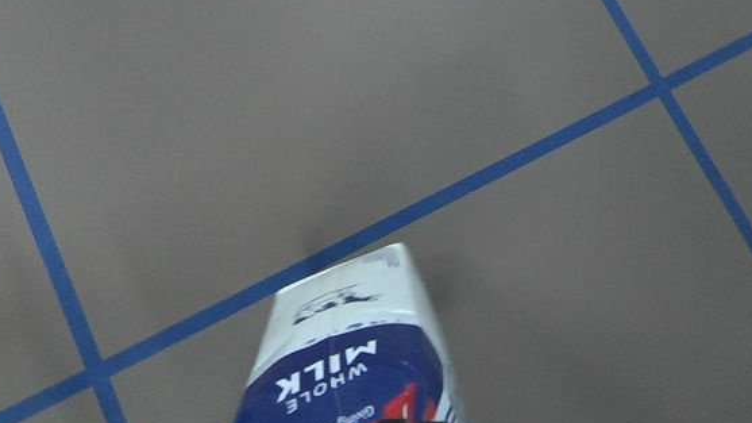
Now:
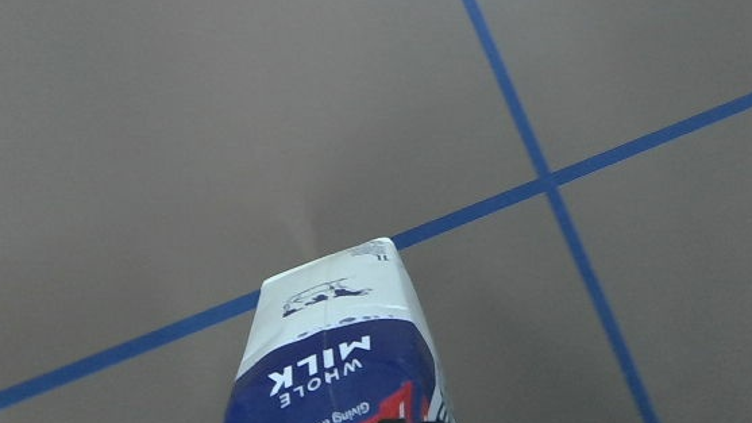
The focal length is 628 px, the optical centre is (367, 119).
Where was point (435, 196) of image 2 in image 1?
[549, 111]
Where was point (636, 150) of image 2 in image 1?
[744, 47]
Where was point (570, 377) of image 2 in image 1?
[706, 277]
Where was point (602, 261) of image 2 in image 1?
[724, 160]
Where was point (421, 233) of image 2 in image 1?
[540, 148]
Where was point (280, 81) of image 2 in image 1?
[380, 12]
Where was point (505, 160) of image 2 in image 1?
[614, 69]
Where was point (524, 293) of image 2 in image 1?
[650, 199]
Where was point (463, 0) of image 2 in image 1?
out of view
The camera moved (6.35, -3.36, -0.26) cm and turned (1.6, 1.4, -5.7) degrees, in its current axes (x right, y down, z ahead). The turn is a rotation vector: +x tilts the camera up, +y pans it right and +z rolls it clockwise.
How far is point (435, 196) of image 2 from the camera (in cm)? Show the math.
In image 1: (549, 111)
Lens distortion: small
Corrected for the turn = (549, 111) rotated by (-1.6, -1.4, 5.7) degrees = (532, 146)
Parallax in x = 532 − 435 = 97 px
Pixels from centre = 532 − 367 = 165 px
Depth = (focal length × move right − pixels from centre × move ahead) / parallax = (628 × 6.35 − 165 × (-0.26)) / 97 = (3987.8 − (-42.9)) / 97 = 4030.7 / 97 = 41.6 cm
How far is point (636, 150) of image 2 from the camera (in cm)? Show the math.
In image 1: (744, 47)
Lens distortion: small
Corrected for the turn = (744, 47) rotated by (-1.6, -1.4, 5.7) degrees = (727, 102)
Parallax in x = 727 − 636 = 91 px
Pixels from centre = 727 − 367 = 360 px
Depth = (focal length × move right − pixels from centre × move ahead) / parallax = (628 × 6.35 − 360 × (-0.26)) / 91 = (3987.8 − (-93.6)) / 91 = 4081.4 / 91 = 44.9 cm
